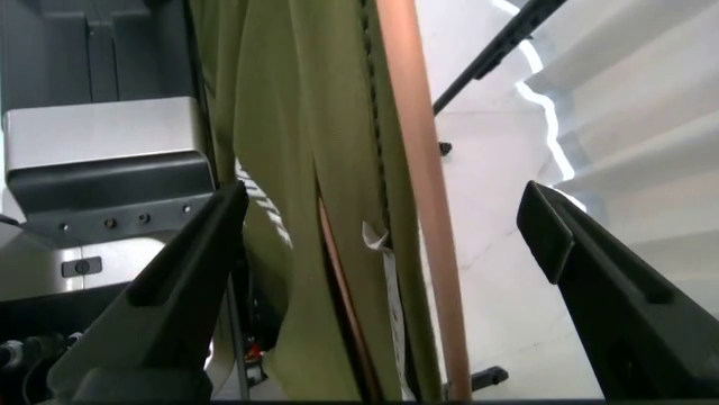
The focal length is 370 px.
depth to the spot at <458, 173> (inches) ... 48.4
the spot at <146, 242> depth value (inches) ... 11.4
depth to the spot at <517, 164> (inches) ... 51.1
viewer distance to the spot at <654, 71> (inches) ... 40.6
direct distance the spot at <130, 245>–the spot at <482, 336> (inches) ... 42.1
